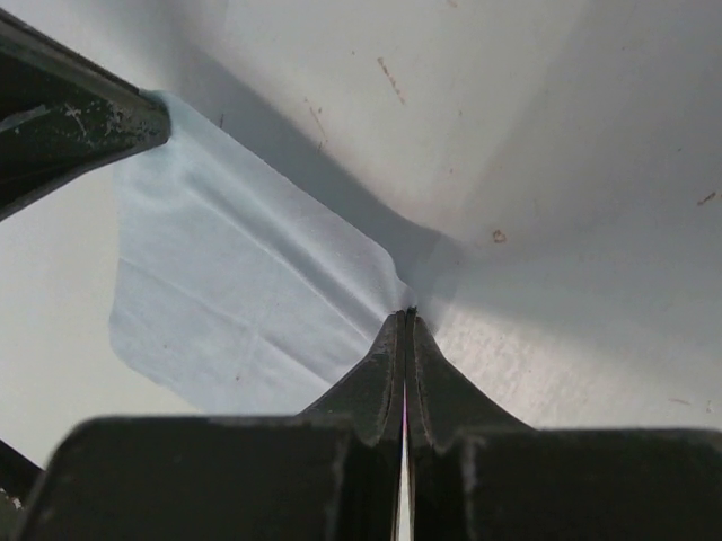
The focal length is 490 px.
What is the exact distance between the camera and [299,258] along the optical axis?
176mm

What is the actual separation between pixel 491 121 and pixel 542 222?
0.109ft

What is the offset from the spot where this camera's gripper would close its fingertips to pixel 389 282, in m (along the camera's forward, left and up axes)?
(0.016, 0.004, 0.013)

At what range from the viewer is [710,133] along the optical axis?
0.115m

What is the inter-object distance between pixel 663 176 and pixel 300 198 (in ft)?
0.367

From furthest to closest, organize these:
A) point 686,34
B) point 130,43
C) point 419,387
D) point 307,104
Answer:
1. point 130,43
2. point 307,104
3. point 686,34
4. point 419,387

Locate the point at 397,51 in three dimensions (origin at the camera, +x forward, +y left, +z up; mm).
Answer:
(144, -11, 65)

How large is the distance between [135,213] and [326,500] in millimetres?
198

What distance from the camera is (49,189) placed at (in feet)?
0.483

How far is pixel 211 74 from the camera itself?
17.4 cm

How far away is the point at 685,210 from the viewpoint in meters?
0.122

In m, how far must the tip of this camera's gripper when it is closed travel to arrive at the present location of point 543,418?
0.058

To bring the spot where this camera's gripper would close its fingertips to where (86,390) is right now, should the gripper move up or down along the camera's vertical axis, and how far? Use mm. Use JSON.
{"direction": "down", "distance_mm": 44}

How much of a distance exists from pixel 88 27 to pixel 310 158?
0.102 m

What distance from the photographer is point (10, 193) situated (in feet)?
0.464

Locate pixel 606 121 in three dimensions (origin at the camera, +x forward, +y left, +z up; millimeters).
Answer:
(125, -66, 40)

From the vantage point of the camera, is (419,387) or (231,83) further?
(231,83)

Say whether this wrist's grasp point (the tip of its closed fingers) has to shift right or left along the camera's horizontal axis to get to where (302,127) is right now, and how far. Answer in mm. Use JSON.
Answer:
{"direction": "left", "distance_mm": 33}

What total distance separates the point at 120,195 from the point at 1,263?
9.8cm

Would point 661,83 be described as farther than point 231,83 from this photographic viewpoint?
No

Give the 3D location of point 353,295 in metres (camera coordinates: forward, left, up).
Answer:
(0.170, 0.002, -0.009)

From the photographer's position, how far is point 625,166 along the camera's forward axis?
12.6 centimetres

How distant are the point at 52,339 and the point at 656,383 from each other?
272 mm

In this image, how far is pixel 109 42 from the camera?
7.40 inches

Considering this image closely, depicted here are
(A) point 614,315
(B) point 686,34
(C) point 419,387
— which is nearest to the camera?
(C) point 419,387

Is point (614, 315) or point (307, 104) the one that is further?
point (307, 104)

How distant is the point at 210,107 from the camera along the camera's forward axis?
17.8cm
